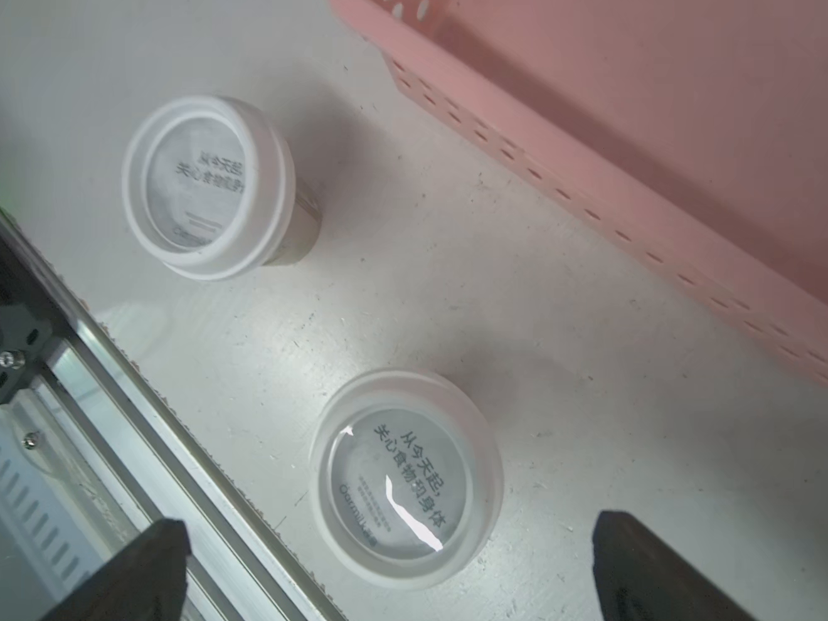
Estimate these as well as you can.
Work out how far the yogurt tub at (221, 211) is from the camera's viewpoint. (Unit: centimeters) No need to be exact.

16cm.

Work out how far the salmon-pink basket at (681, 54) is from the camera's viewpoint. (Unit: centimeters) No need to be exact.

19cm.

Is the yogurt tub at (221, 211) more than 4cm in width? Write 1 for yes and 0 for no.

1

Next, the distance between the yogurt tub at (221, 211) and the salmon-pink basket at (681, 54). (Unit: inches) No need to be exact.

9in.

